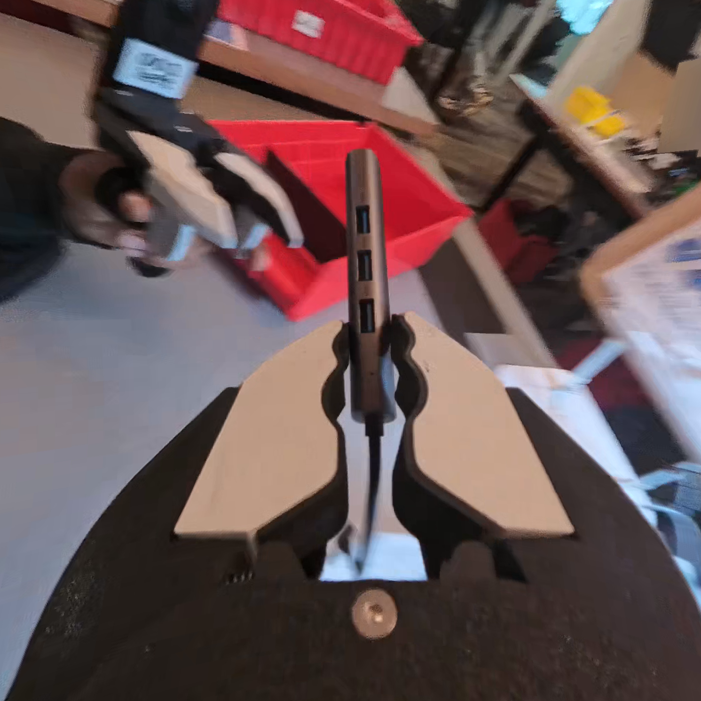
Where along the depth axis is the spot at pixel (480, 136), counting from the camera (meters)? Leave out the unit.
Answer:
3.530
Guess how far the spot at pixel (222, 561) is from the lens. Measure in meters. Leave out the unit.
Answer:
0.061
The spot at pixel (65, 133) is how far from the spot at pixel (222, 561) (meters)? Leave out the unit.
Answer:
0.572
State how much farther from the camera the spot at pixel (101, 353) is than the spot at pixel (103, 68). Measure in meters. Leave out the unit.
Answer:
0.075
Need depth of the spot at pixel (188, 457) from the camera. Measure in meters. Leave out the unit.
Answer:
0.079
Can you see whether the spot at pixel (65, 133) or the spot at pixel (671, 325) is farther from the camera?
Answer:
spot at pixel (65, 133)
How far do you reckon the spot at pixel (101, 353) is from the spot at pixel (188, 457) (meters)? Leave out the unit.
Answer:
0.303
